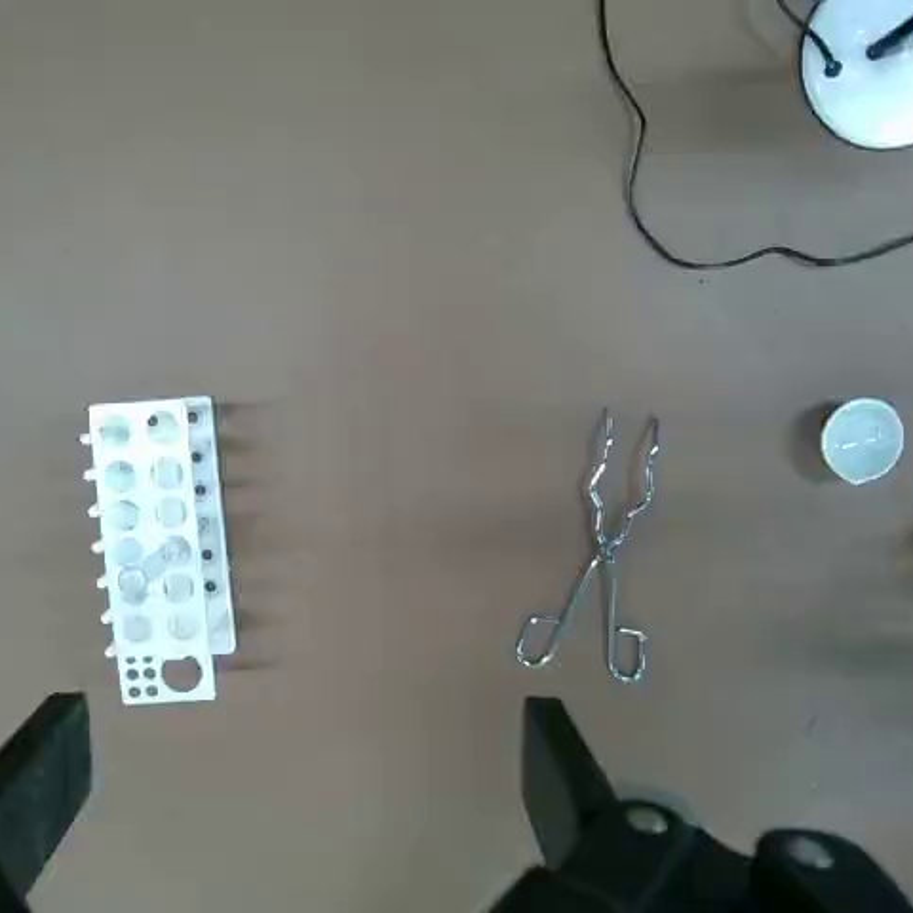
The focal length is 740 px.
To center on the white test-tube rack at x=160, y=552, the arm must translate left.
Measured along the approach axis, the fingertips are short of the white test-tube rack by 369 mm.
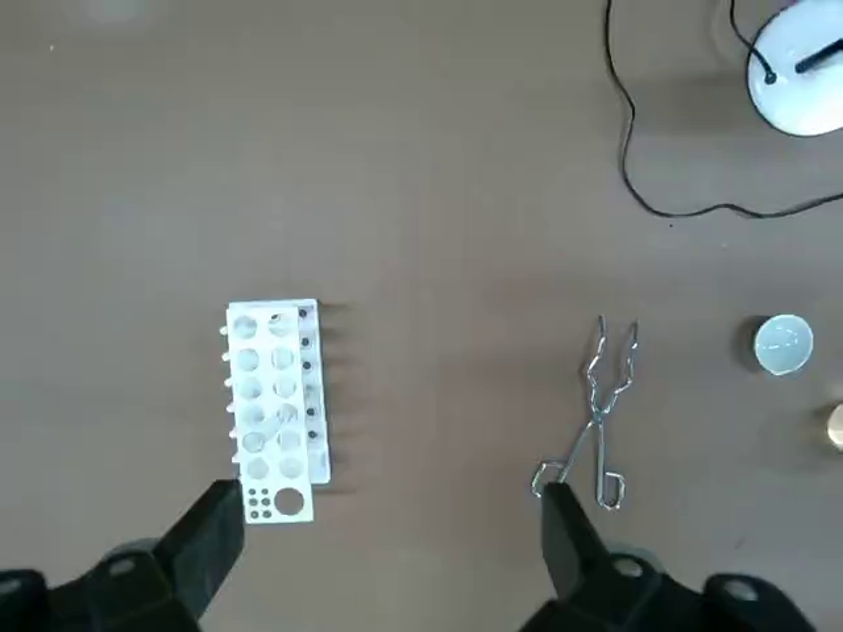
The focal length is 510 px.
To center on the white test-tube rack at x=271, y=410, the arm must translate left.
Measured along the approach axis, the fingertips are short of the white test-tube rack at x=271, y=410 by 340 mm.
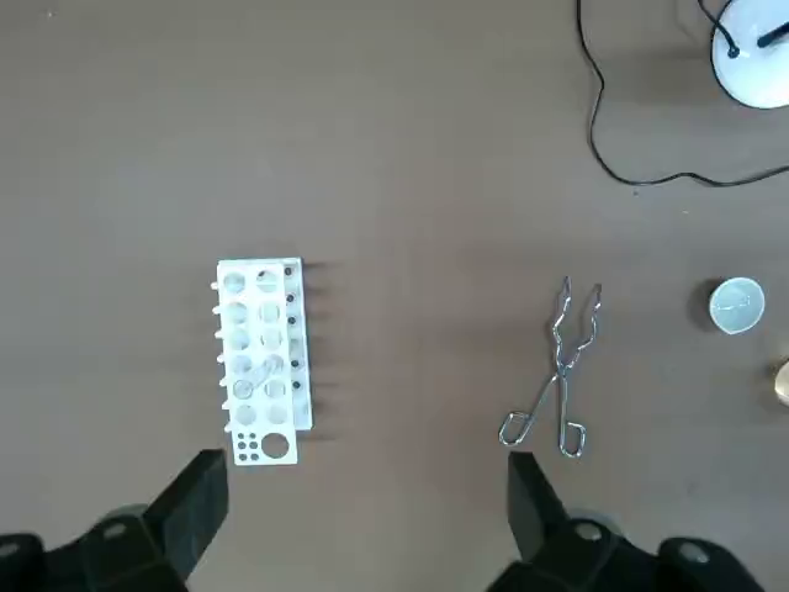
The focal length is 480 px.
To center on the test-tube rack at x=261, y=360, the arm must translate left.
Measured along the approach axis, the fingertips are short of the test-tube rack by 345 mm.
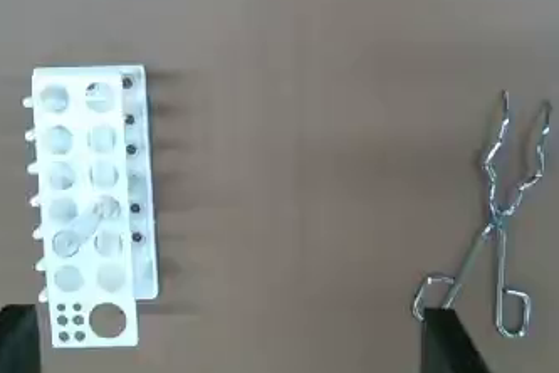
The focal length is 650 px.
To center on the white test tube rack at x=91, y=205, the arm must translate left.
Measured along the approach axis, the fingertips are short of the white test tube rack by 345 mm.
